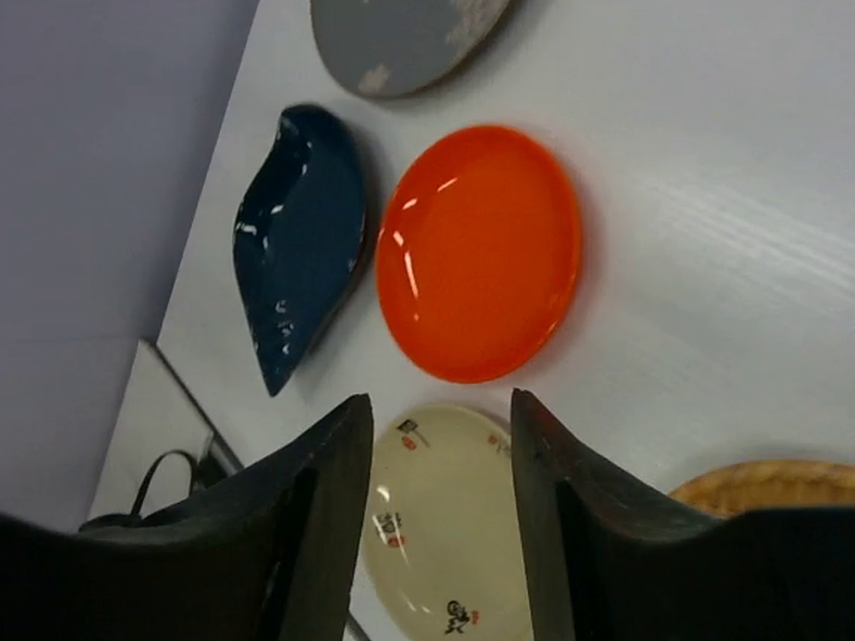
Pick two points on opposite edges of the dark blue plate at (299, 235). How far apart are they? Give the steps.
Real span ~ 19.6 cm
Opposite edges: (258, 361), (338, 118)
Apparent span = sqrt((338 - 258)**2 + (361 - 118)**2) = 256 px
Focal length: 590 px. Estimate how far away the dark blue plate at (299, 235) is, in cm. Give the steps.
Distance = focal length * real span / apparent span = 590 * 19.6 / 256 = 45.2 cm
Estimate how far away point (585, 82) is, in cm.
32.6
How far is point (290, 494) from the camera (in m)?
0.084
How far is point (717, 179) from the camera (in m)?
0.278
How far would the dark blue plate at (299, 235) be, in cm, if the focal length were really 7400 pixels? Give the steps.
Distance = focal length * real span / apparent span = 7400 * 19.6 / 256 = 566.6 cm
